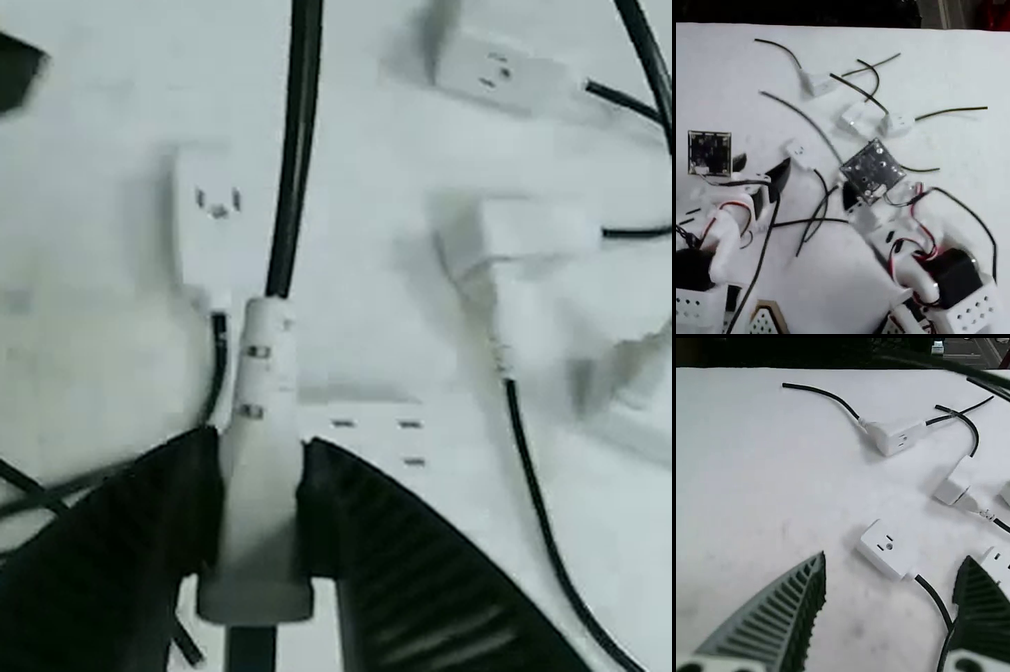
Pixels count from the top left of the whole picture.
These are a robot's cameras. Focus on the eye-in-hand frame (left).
depth to point (496, 99) = 381 mm.
point (421, 554) distance to camera = 108 mm.
depth of point (53, 377) = 285 mm.
